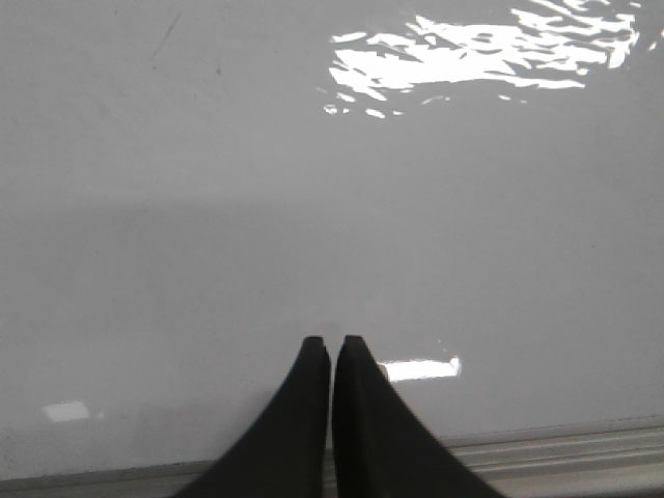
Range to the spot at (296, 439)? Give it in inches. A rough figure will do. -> 3
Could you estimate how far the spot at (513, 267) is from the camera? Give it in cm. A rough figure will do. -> 15
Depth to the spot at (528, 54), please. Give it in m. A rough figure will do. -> 0.16
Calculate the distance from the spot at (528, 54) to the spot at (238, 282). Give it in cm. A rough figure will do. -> 11
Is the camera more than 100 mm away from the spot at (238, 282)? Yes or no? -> Yes
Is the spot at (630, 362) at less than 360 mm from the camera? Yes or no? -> Yes
